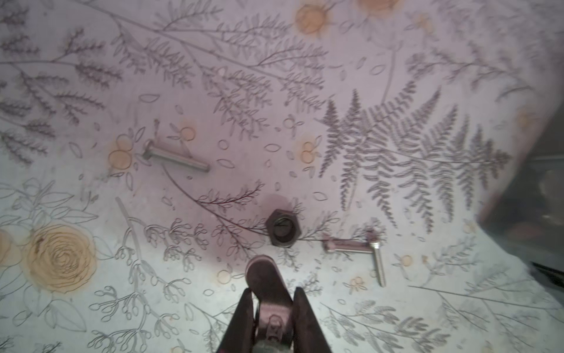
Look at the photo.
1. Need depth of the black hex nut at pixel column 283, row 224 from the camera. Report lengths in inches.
5.1 inches.
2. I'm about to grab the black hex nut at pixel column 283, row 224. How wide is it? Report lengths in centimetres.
2.0 centimetres.
